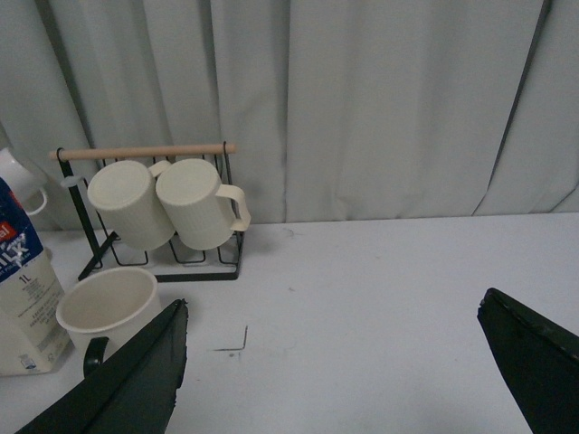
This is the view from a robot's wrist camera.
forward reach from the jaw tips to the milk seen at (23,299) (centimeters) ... 17
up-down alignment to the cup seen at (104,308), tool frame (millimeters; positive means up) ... -219
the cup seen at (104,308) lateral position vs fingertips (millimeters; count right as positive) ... -219
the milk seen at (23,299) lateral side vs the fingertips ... left
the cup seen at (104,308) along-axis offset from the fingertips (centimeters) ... 22
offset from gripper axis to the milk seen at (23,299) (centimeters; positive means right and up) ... (-26, -16)
